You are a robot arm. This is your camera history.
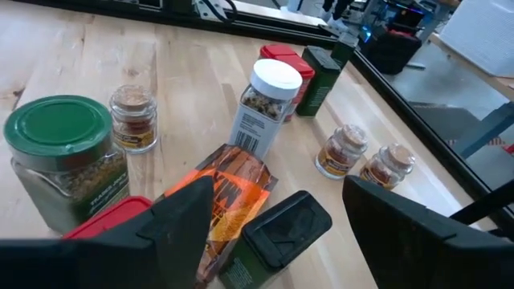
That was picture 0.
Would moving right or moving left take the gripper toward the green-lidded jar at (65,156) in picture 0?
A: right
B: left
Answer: B
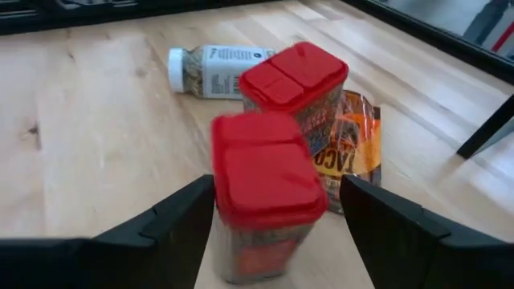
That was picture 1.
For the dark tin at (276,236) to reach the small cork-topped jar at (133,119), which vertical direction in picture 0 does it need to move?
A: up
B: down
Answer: A
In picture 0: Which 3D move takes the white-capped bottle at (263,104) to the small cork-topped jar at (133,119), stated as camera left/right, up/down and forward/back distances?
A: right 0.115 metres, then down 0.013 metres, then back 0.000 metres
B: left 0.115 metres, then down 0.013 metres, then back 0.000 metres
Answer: B
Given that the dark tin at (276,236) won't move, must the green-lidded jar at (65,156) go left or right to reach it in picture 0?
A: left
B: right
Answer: B
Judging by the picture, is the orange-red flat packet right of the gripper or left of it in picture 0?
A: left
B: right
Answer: A
